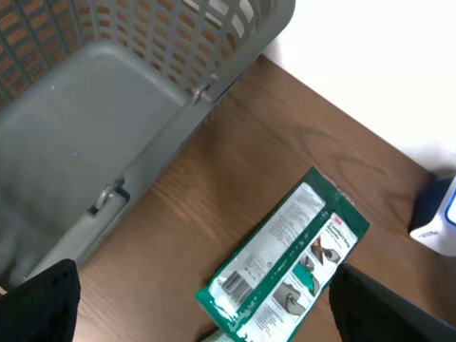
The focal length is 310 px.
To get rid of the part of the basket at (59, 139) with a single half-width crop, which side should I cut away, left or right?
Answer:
Left.
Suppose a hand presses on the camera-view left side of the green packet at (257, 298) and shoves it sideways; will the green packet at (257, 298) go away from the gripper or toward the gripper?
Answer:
Away from the gripper.
